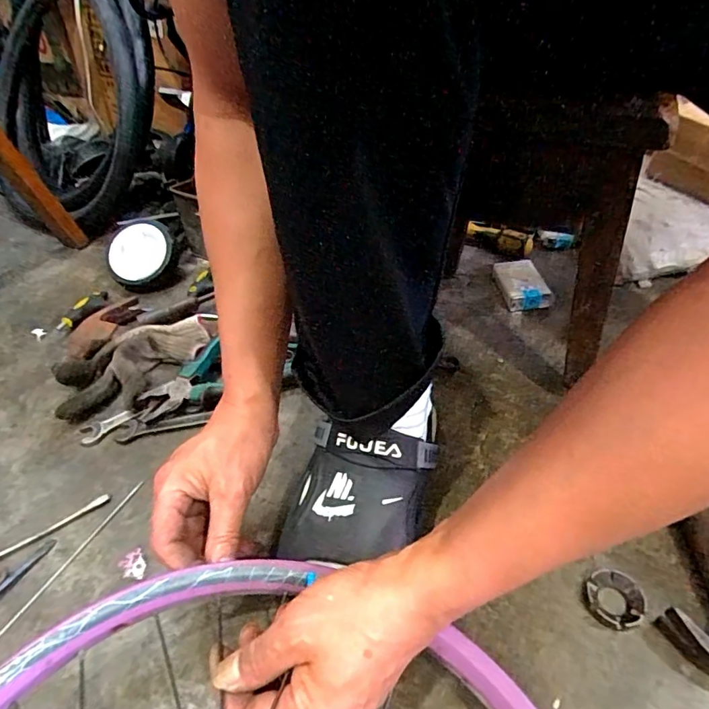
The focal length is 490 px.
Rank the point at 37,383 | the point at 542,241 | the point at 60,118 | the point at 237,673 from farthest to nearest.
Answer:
the point at 60,118, the point at 542,241, the point at 37,383, the point at 237,673

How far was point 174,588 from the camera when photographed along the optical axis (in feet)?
1.071

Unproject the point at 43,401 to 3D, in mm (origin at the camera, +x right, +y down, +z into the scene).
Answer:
(-370, 56, 581)

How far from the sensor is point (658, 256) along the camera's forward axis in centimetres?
65.6

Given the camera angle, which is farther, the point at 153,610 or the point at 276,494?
the point at 276,494

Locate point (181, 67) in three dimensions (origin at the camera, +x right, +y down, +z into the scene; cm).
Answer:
(-29.3, -48.5, 82.8)

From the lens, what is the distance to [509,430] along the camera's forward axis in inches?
19.78

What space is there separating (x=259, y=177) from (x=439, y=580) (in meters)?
0.294

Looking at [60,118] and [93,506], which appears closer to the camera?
[93,506]

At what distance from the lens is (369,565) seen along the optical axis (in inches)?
10.95

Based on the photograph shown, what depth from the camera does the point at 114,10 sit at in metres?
0.731

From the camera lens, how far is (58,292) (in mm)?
756

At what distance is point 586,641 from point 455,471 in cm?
16.5

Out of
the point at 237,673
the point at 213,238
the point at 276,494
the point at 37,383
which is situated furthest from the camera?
the point at 37,383

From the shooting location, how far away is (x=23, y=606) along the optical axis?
0.402 m

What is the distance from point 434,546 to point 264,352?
19.6 cm

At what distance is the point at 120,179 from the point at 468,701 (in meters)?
0.840

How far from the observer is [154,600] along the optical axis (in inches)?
12.72

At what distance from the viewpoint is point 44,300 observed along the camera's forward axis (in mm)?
743

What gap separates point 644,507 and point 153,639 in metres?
0.361

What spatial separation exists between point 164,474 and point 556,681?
1.016 feet

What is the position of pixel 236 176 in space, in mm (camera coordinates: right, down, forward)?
(-87, -131, 361)
